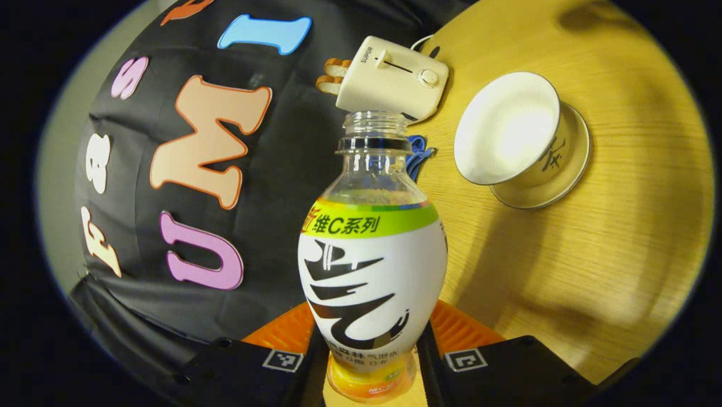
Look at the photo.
### So how far is the teacup near [508, 129] from the spot at [418, 316]?
15.5 centimetres.

### At what distance from the camera does the teacup near [508, 129] appear?
13.7 centimetres.

### Between the spot at [334, 203] and the spot at [443, 154], how much farther out is the latter?
21.2 centimetres.

### What's the camera's distance to the spot at [562, 291]?
9.0 centimetres.

### How much is the distance from the spot at [562, 291] to the spot at [443, 154]?
25.1 centimetres.

### Could you estimate how far the spot at [416, 220] is from the camera?
8.2 centimetres.

### Tell me the distance between the camera and the spot at [418, 316].
8.1 centimetres.

### How far is the spot at [381, 232] from where the picture was taken?
7.6 centimetres.

